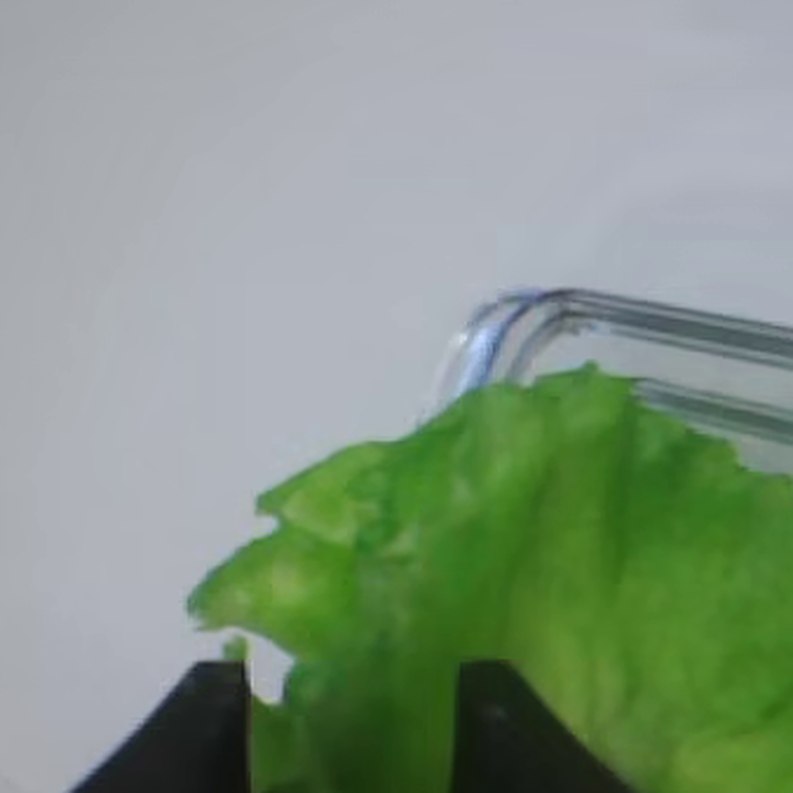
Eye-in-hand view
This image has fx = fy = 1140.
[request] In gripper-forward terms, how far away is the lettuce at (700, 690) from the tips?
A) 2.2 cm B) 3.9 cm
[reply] A)
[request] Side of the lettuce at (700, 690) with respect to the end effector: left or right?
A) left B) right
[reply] B)
